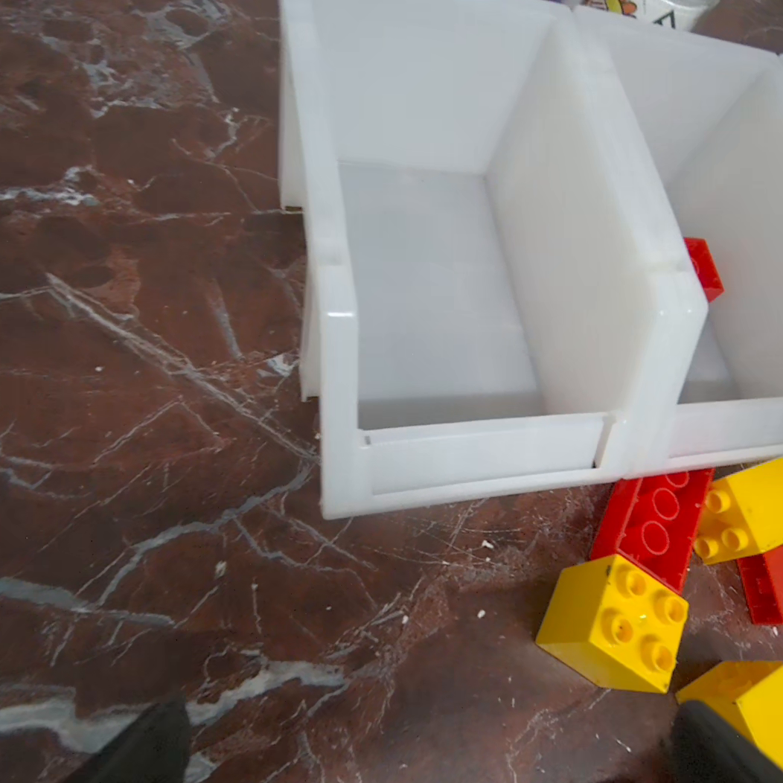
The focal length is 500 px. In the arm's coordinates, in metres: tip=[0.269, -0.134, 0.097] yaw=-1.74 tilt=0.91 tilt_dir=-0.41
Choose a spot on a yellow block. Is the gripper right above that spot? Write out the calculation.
Yellow block: pixel (755, 693)
Spot straight below the gripper: (352, 703)
Offset right in the picture ≈ 0.142 m
Offset up in the picture ≈ 0.003 m
Picture right, in the arm's axes = (cos(yaw), sin(yaw)) = (cos(-1.74), sin(-1.74)) = (-0.168, -0.986)
Picture up, in the arm's axes = (-sin(yaw), cos(yaw)) = (0.986, -0.168)
Move = offset right × picture right + offset up × picture up = 0.142 × (-0.168, -0.986) + 0.003 × (0.986, -0.168) = (-0.021, -0.141) m
Target = tip + move = (0.269, -0.134) + (-0.021, -0.141) = (0.248, -0.275) m
Length of the move = √((-0.021)² + (-0.141)²) = 0.143 m
Lined up (within 0.02 m)? 0.143 ≥ 0.02, so no
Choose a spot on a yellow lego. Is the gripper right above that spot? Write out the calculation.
Yellow lego: pixel (611, 627)
Spot straight below the gripper: (352, 703)
Offset right in the picture ≈ 0.076 m
Offset up in the picture ≈ 0.022 m
Picture right, in the arm's axes = (cos(yaw), sin(yaw)) = (cos(-1.74), sin(-1.74)) = (-0.168, -0.986)
Picture up, in the arm's axes = (-sin(yaw), cos(yaw)) = (0.986, -0.168)
Move = offset right × picture right + offset up × picture up = 0.076 × (-0.168, -0.986) + 0.022 × (0.986, -0.168) = (0.009, -0.079) m
Target = tip + move = (0.269, -0.134) + (0.009, -0.079) = (0.278, -0.213) m
Length of the move = √(0.009² + (-0.079)²) = 0.080 m
Lined up (within 0.02 m)? 0.080 ≥ 0.02, so no
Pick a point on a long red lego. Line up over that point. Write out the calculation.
Long red lego: pixel (656, 507)
Spot straight below the gripper: (352, 703)
Offset right in the picture ≈ 0.119 m
Offset up in the picture ≈ 0.069 m
Picture right, in the arm's axes = (cos(yaw), sin(yaw)) = (cos(-1.74), sin(-1.74)) = (-0.168, -0.986)
Picture up, in the arm's axes = (-sin(yaw), cos(yaw)) = (0.986, -0.168)
Move = offset right × picture right + offset up × picture up = 0.119 × (-0.168, -0.986) + 0.069 × (0.986, -0.168) = (0.048, -0.129) m
Target = tip + move = (0.269, -0.134) + (0.048, -0.129) = (0.317, -0.263) m
Length of the move = √(0.048² + (-0.129)²) = 0.138 m
Lined up already (within 0.02 m)? 0.138 ≥ 0.02, so no
